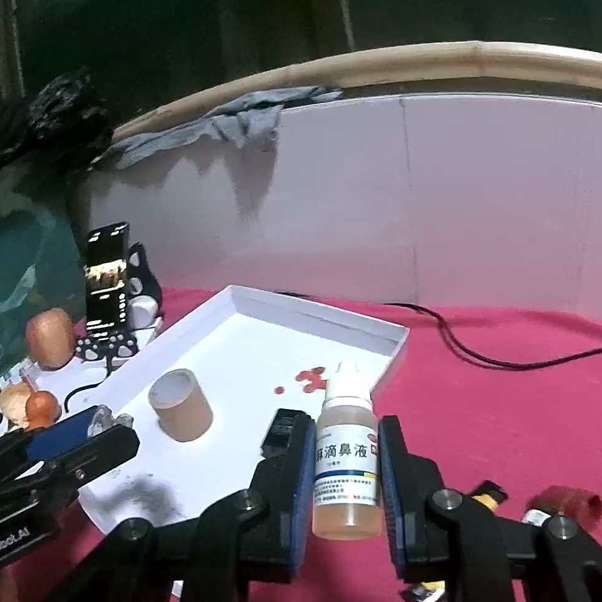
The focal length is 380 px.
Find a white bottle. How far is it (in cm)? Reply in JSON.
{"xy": [347, 485], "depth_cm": 9.9}
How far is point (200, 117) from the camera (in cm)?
42.0
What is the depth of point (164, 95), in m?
0.567
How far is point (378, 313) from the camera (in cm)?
45.9
